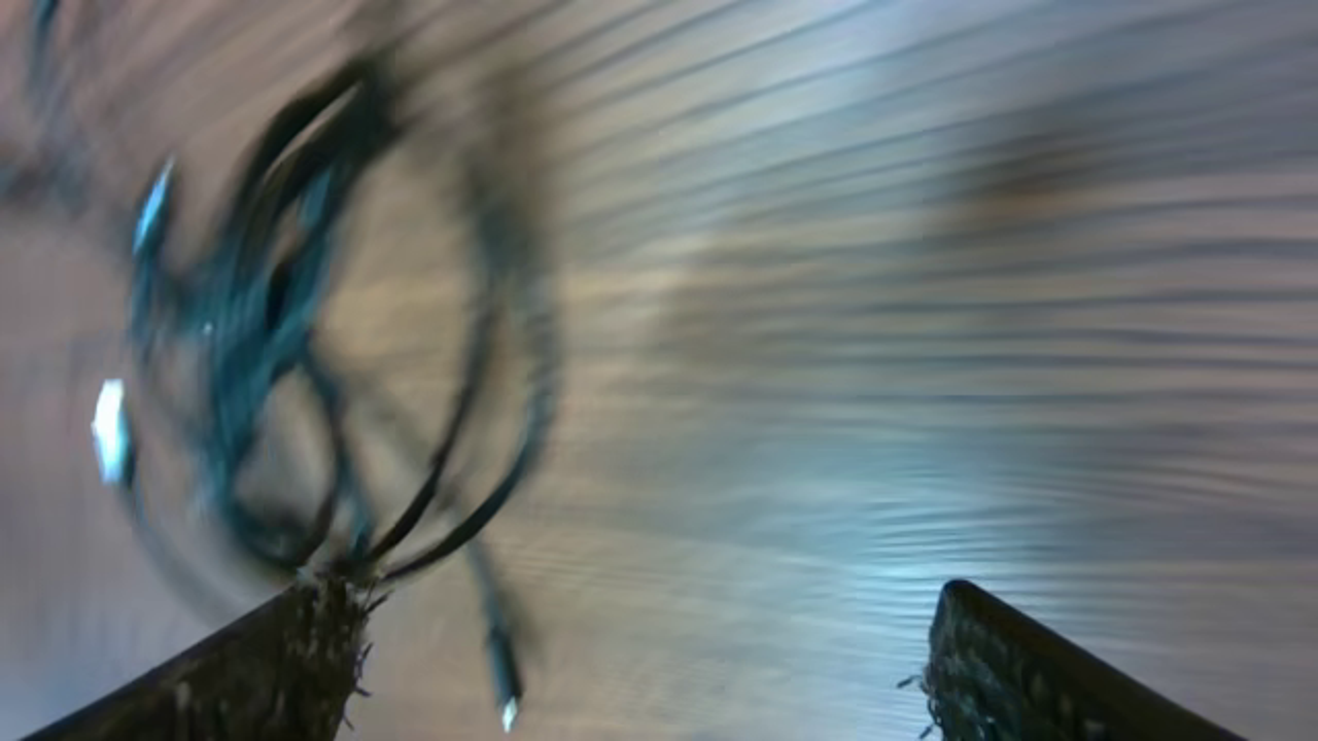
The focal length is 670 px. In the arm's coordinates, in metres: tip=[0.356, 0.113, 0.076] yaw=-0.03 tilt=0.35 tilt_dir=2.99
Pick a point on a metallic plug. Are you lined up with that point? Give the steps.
Metallic plug: pixel (112, 431)
Going straight down, the gripper lands at: (768, 385)
Gap right in the picture: about -0.284 m
Gap up in the picture: about -0.068 m
Picture right, in the arm's axes = (cos(yaw), sin(yaw)) = (cos(-0.03), sin(-0.03)) = (1.000, -0.030)
Picture up, in the arm's axes = (-sin(yaw), cos(yaw)) = (0.030, 1.000)
Move = gap right * picture right + gap up * picture up = -0.284 * (1.000, -0.030) + (-0.068) * (0.030, 1.000) = (-0.286, -0.059) m
New position = tip + move = (0.356, 0.113) + (-0.286, -0.059) = (0.070, 0.054) m
Distance to move = sqrt((-0.286)^2 + (-0.059)^2) = 0.292 m
Lined up (within 0.02 m)? 0.292 >= 0.02, so no
